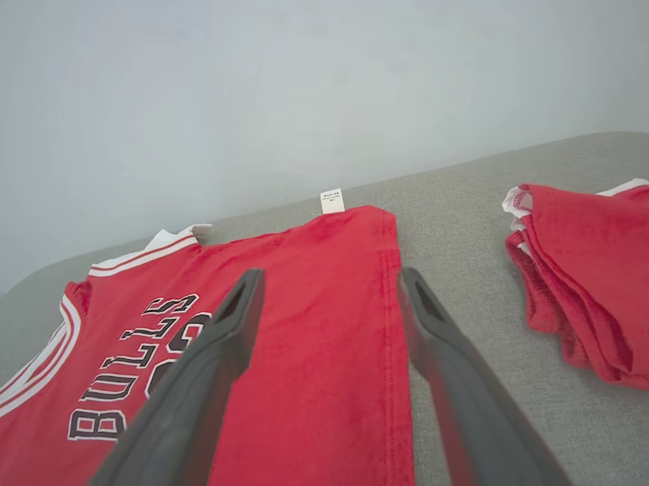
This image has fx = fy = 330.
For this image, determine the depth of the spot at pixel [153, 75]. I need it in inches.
approx. 21.2 inches
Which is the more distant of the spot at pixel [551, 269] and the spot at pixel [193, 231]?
the spot at pixel [193, 231]
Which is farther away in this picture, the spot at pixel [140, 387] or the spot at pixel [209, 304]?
the spot at pixel [209, 304]
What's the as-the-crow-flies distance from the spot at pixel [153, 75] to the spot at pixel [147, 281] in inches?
approx. 13.8 inches
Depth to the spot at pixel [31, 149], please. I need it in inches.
approx. 25.0 inches
